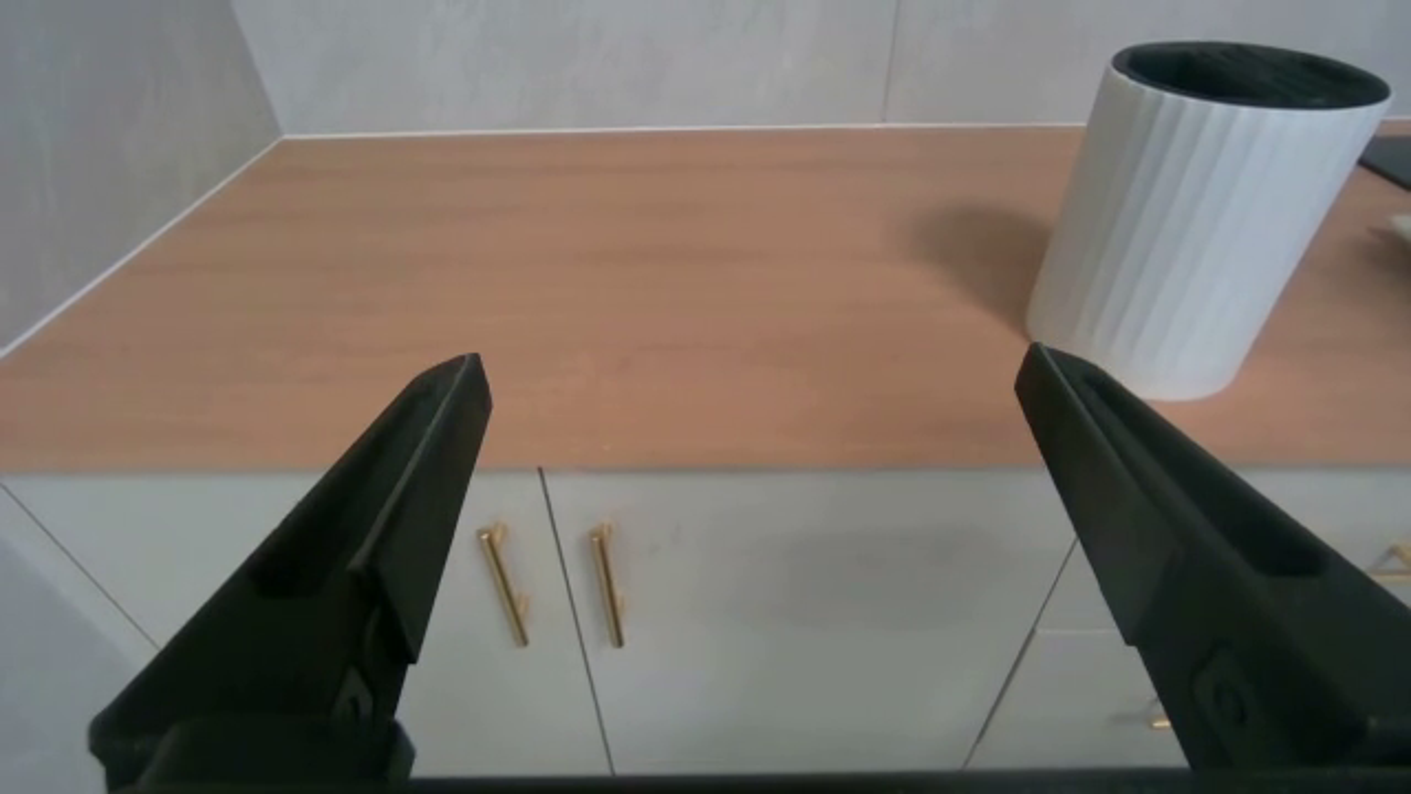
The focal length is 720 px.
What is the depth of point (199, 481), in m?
0.496
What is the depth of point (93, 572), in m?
0.577
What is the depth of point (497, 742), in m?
0.800
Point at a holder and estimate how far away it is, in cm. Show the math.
Position in the image: (1202, 221)
Opposite edges: (1082, 144), (1299, 257)
Apparent span = sqrt((1299 - 1082)**2 + (257 - 144)**2) = 245 px
Actual span ~ 14.4 cm
Depth = focal length * actual span / apparent span = 720 * 14.4 / 245 = 42.3 cm
